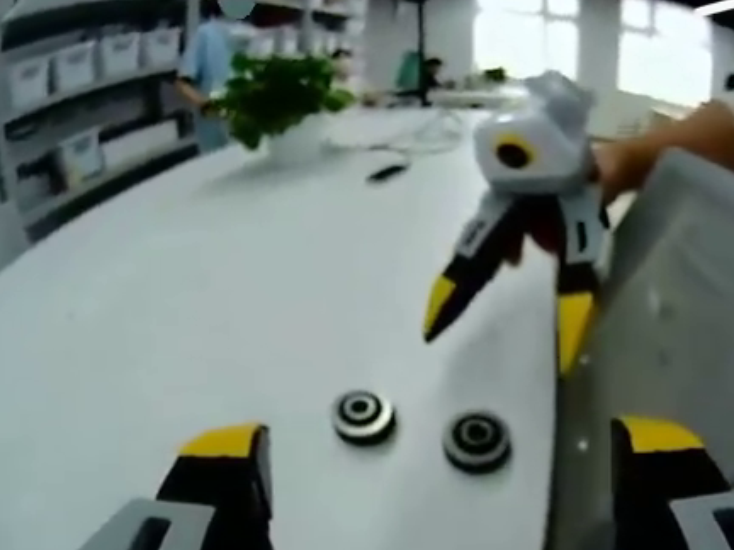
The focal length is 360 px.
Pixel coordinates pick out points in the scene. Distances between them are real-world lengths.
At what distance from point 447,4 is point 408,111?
401.6cm

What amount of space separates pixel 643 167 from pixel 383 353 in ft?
0.97

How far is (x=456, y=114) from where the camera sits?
1493 millimetres

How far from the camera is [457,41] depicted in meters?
4.26

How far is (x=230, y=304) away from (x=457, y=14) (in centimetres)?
543.8

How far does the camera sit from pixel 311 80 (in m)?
0.73

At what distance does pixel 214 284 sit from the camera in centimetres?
42.3

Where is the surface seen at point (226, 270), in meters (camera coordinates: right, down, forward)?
(-0.184, -0.004, 0.447)

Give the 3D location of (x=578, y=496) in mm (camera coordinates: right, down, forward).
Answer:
(126, 146, 169)

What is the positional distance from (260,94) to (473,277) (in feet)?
2.30

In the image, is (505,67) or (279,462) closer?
(279,462)

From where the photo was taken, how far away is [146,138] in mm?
2081

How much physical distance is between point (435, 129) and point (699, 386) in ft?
3.92

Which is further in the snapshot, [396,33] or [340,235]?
[396,33]

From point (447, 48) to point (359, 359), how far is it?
5.36 m

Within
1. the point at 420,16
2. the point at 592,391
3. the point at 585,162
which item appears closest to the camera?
the point at 585,162

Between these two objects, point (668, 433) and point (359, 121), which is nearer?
point (668, 433)

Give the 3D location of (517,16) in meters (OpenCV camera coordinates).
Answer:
(1.911, -3.607, 3.734)

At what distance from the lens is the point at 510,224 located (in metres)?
0.26

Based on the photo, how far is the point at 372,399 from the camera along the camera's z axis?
234 mm

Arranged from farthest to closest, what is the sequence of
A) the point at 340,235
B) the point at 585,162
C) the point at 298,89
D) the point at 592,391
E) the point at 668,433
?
the point at 298,89 > the point at 340,235 > the point at 592,391 > the point at 585,162 > the point at 668,433

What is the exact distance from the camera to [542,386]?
24.4 centimetres

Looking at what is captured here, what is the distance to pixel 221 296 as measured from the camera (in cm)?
39.8
